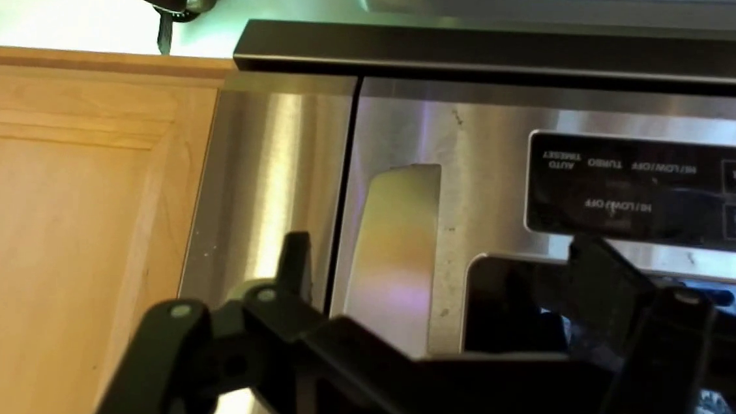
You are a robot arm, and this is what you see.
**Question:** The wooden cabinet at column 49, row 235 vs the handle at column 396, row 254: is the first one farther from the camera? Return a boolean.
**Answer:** true

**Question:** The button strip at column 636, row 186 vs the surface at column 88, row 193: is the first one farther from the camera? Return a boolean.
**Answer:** false

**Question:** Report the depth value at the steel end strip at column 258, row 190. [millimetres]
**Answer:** 238 mm

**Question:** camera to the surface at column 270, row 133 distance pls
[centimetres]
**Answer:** 24.3 cm

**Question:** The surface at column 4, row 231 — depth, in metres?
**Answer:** 0.341 m

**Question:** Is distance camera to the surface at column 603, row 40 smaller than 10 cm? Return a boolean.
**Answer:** false

